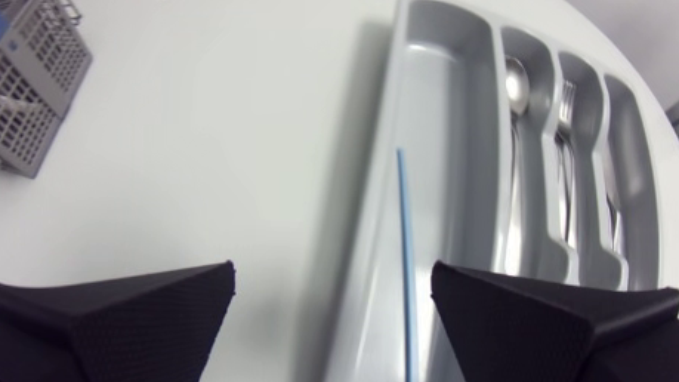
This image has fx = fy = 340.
1. In this picture, how far from the camera is the blue stick at x=409, y=268, in cm? Just the number.
22.1
2. From where the camera sits, does the spot at x=509, y=184 lie nearer than the spoon at x=515, y=83?
yes
3. Can you tell if the spot at x=206, y=200 is closer to the camera than the spot at x=324, y=57?
yes
4. Less than 11 cm from the camera: is that where the spot at x=225, y=108 is?
no
5. The spot at x=188, y=356 is less than 4 cm from camera, true?
no
6. What is the direct line distance between the blue stick at x=409, y=268 and the spot at x=386, y=336, in cm? Just the number.
4.9
7. How far apart are the spoon at x=515, y=83 and the spot at x=206, y=200 in real space, point to point, in cm? Just the number.
27.9
8. Find the depth of the spot at x=197, y=153. (in cm) Just the number.
23.9
